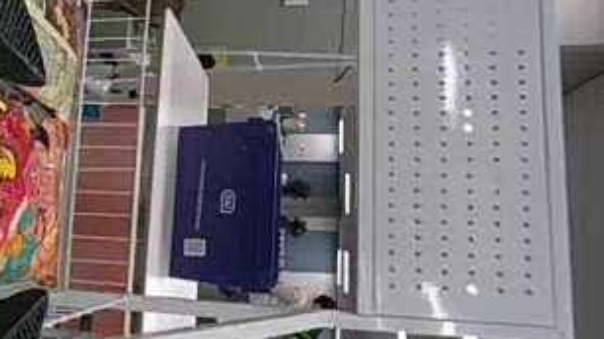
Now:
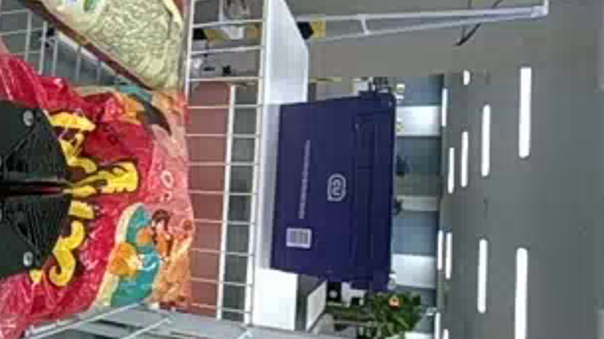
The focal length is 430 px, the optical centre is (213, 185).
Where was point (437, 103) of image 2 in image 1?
[335, 132]
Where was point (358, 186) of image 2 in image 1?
[245, 200]
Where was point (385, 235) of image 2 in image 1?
[269, 245]
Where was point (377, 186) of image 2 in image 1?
[261, 200]
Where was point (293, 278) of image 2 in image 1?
[193, 286]
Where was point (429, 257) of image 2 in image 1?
[330, 274]
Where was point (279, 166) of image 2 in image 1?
[178, 183]
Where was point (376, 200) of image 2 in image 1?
[260, 213]
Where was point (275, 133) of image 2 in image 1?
[174, 152]
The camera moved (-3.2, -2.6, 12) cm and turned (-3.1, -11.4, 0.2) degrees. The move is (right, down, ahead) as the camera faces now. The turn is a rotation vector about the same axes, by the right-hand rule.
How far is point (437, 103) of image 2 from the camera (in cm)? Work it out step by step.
Same point in image 1: (335, 132)
Lens distortion: small
Without the rotation = (335, 132) rotated by (3.1, 11.4, -0.2) degrees = (436, 102)
Parallax in x = 436 - 437 = -1 px, too small to triangulate
Depth ≈ 806.5 cm
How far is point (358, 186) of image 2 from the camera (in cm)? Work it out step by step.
Same point in image 1: (245, 200)
Lens distortion: small
Without the rotation = (245, 200) rotated by (3.1, 11.4, -0.2) degrees = (334, 177)
Parallax in x = 334 - 358 = -24 px
Pixels from centre = 334 - 213 = 121 px
Depth = (focal length · move right - pixels from centre · move ahead) / parallax = (430 · (-3.2) - 121 · 12) / (-24) = (-1376 - 1452) / (-24) = -2828 / (-24) = 117.8 cm
